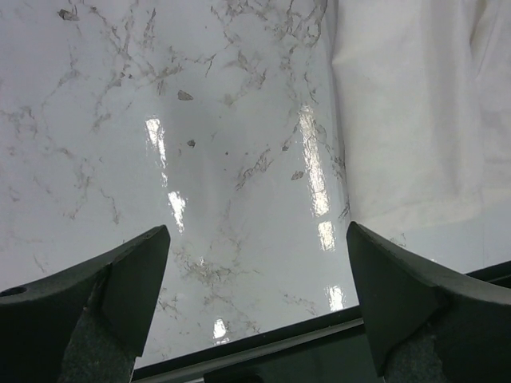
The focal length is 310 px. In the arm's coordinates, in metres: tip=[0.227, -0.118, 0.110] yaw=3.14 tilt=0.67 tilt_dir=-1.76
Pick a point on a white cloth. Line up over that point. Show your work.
White cloth: pixel (423, 67)
Going straight down, the gripper lands at: (239, 188)
Offset right in the picture ~ 0.146 m
Offset up in the picture ~ 0.092 m
Picture right, in the arm's axes = (cos(yaw), sin(yaw)) = (cos(3.14), sin(3.14)) = (-1.000, 0.002)
Picture up, in the arm's axes = (-sin(yaw), cos(yaw)) = (-0.002, -1.000)
Move = offset right * picture right + offset up * picture up = 0.146 * (-1.000, 0.002) + 0.092 * (-0.002, -1.000) = (-0.146, -0.092) m
Goal = tip + move = (0.227, -0.118) + (-0.146, -0.092) = (0.081, -0.210) m
Distance to move = sqrt((-0.146)**2 + (-0.092)**2) = 0.173 m
Lined up before moving (within 0.02 m)? 0.173 >= 0.02, so no
